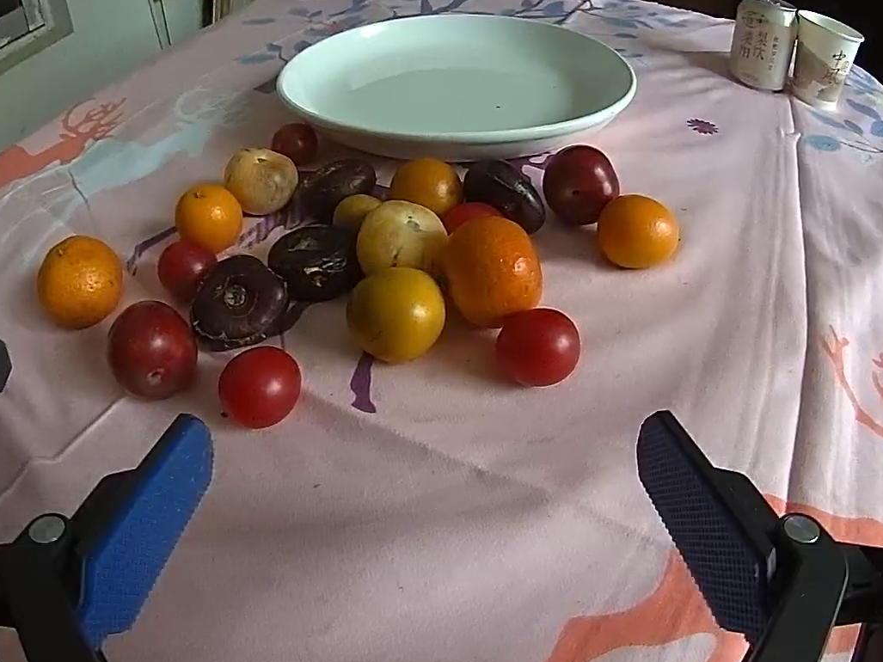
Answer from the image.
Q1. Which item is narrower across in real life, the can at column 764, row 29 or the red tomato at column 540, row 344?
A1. red tomato

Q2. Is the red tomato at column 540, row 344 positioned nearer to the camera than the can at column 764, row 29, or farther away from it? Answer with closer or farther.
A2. closer

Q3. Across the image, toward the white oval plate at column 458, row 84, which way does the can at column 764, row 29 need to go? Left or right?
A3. left

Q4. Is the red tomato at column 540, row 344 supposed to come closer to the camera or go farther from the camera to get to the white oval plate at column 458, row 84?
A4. farther

